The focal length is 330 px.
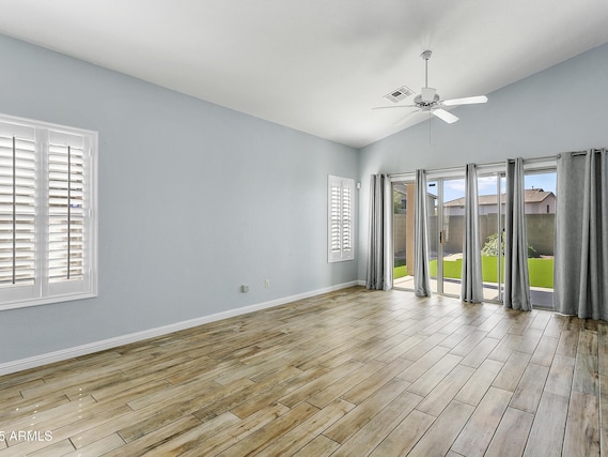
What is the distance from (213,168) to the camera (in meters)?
4.57

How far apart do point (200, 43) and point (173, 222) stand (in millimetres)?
2042

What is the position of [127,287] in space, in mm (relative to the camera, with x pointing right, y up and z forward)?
(-1965, -657, 3769)

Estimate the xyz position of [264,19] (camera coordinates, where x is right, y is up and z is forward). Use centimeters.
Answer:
(-36, 190, 303)

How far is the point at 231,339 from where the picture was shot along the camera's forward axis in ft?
12.7

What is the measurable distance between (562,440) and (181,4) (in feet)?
13.6

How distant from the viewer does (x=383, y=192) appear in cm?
674

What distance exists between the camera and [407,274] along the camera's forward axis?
23.3 feet

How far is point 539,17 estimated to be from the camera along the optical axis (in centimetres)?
356

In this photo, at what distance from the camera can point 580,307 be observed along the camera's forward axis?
14.7 feet

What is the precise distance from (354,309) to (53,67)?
468 cm

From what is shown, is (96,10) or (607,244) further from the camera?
(607,244)

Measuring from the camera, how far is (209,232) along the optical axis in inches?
179

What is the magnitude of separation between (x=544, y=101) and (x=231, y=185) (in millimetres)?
4938

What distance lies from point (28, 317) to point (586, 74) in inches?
292

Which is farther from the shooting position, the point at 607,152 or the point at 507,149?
the point at 507,149

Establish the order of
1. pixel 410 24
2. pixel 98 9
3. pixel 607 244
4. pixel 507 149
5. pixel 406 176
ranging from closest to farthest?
pixel 98 9 → pixel 410 24 → pixel 607 244 → pixel 507 149 → pixel 406 176

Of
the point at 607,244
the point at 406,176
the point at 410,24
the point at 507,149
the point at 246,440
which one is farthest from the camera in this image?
the point at 406,176

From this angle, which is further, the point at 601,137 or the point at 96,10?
the point at 601,137

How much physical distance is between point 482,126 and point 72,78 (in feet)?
18.9

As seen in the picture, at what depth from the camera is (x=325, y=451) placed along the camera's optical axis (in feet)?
6.33

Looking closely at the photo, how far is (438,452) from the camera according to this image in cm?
189

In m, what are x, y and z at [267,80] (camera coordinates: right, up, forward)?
(-0.45, 1.83, 4.11)
